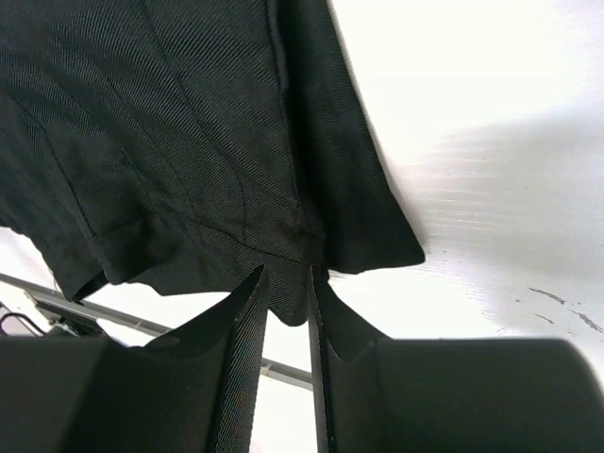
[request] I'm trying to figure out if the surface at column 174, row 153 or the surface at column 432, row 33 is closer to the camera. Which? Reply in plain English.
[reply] Checking the surface at column 174, row 153 against the surface at column 432, row 33, the one with less depth is the surface at column 432, row 33.
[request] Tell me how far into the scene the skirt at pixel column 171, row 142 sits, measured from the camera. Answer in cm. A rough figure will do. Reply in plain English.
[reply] The camera sees the skirt at pixel column 171, row 142 at a depth of 18cm.
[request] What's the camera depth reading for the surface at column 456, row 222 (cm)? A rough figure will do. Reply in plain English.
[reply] From the viewpoint of this photo, the surface at column 456, row 222 is 16cm away.
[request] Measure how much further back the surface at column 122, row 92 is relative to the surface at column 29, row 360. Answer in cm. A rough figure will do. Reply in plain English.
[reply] Taking the surface at column 29, row 360 as the reference, the surface at column 122, row 92 is farther away by 13cm.
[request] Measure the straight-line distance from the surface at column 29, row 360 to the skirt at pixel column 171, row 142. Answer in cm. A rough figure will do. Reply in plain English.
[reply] The skirt at pixel column 171, row 142 lies at a distance from the surface at column 29, row 360 of about 16cm.
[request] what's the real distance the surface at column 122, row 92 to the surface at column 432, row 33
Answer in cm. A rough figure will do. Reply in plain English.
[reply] The straight-line distance between the surface at column 122, row 92 and the surface at column 432, row 33 is 13cm.
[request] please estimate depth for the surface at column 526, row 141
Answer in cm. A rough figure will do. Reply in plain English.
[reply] From the viewpoint of this photo, the surface at column 526, row 141 is 13cm away.
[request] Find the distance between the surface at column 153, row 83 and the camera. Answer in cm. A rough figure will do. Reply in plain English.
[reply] The distance from the camera to the surface at column 153, row 83 is 15cm.
